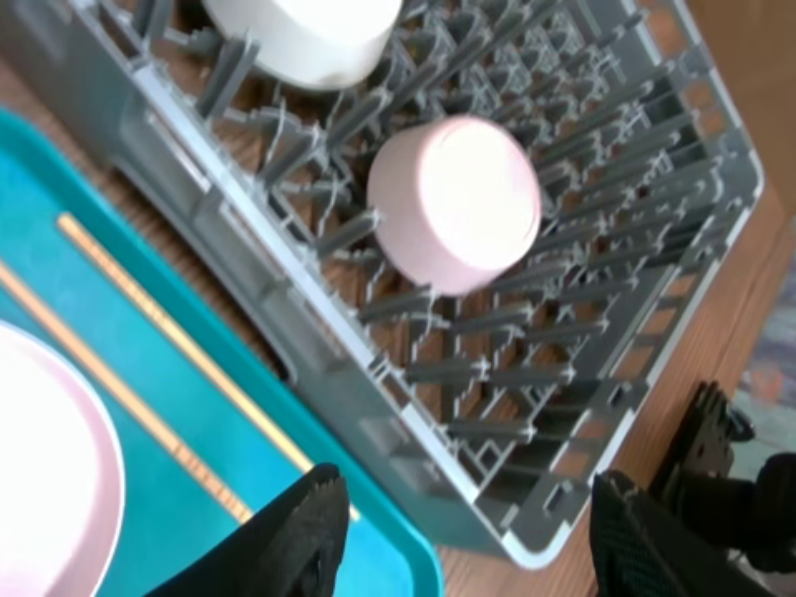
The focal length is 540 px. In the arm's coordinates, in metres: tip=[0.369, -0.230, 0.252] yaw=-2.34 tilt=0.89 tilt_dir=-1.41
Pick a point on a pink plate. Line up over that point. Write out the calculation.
Pink plate: at (29, 441)
Where the gripper would land: (192, 436)
Offset right in the picture ≈ -0.071 m
Offset up in the picture ≈ -0.002 m
Picture right, in the arm's axes = (cos(yaw), sin(yaw)) = (cos(-2.34), sin(-2.34)) = (-0.696, -0.718)
Picture up, in the arm's axes = (-sin(yaw), cos(yaw)) = (0.718, -0.696)
Move = offset right * picture right + offset up * picture up = -0.071 * (-0.696, -0.718) + (-0.002) * (0.718, -0.696) = (0.048, 0.052) m
Target = tip + move = (0.369, -0.230) + (0.048, 0.052) = (0.417, -0.178) m
Distance to move = sqrt(0.048^2 + 0.052^2) = 0.071 m
Lined up before moving (within 0.02 m)? 0.071 >= 0.02, so no
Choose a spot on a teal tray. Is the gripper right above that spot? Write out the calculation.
Teal tray: at (10, 184)
Where the gripper would land: (192, 436)
Offset right in the picture ≈ -0.096 m
Offset up in the picture ≈ 0.122 m
Picture right, in the arm's axes = (cos(yaw), sin(yaw)) = (cos(-2.34), sin(-2.34)) = (-0.696, -0.718)
Picture up, in the arm's axes = (-sin(yaw), cos(yaw)) = (0.718, -0.696)
Move = offset right * picture right + offset up * picture up = -0.096 * (-0.696, -0.718) + 0.122 * (0.718, -0.696) = (0.154, -0.016) m
Target = tip + move = (0.369, -0.230) + (0.154, -0.016) = (0.523, -0.246) m
Distance to move = sqrt(0.154^2 + (-0.016)^2) = 0.155 m
Lined up (within 0.02 m)? 0.155 >= 0.02, so no
